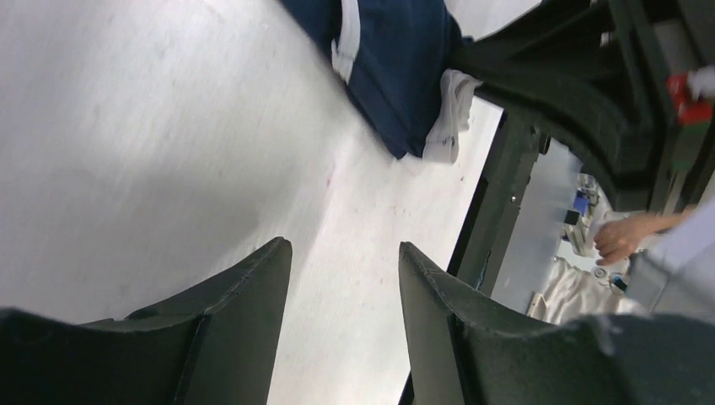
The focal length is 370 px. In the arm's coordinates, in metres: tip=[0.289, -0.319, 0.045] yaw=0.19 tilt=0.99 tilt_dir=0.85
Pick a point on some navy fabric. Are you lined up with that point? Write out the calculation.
Navy fabric: at (411, 34)
Where the gripper would land if it went straight down: (285, 225)
Offset right in the picture ≈ 0.075 m
Offset up in the picture ≈ 0.086 m
Picture right, in the arm's axes = (cos(yaw), sin(yaw)) = (cos(0.19), sin(0.19)) = (0.982, 0.189)
Picture up, in the arm's axes = (-sin(yaw), cos(yaw)) = (-0.189, 0.982)
Move = offset right · picture right + offset up · picture up = 0.075 · (0.982, 0.189) + 0.086 · (-0.189, 0.982) = (0.057, 0.099) m
New position = tip + move = (0.289, -0.319) + (0.057, 0.099) = (0.346, -0.220) m
Length of the move = √(0.057² + 0.099²) = 0.114 m
Lined up (within 0.02 m)? 0.114 ≥ 0.02, so no
